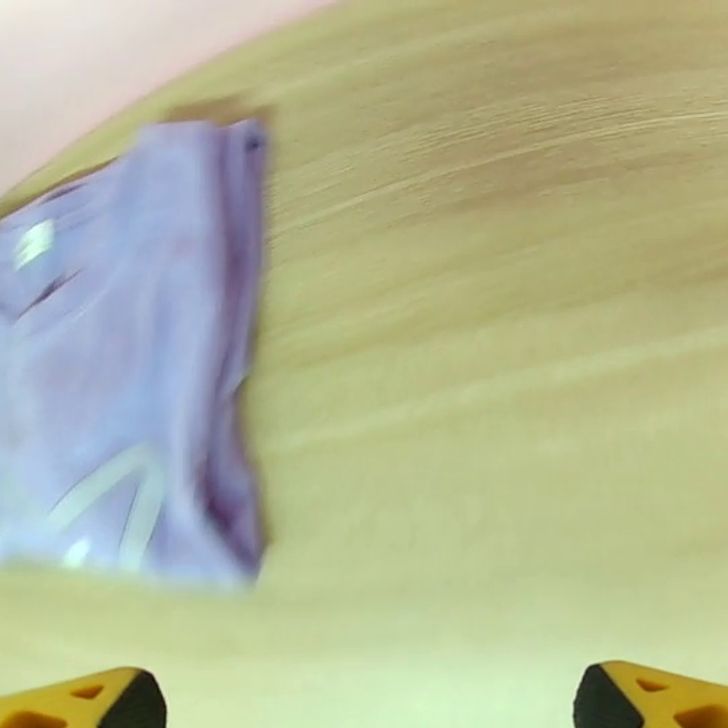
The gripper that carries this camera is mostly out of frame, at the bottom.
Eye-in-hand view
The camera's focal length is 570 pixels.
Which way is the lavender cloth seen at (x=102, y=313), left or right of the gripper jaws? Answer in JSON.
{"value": "left"}
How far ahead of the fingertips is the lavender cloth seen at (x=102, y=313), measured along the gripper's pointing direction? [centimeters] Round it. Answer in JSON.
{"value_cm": 17}
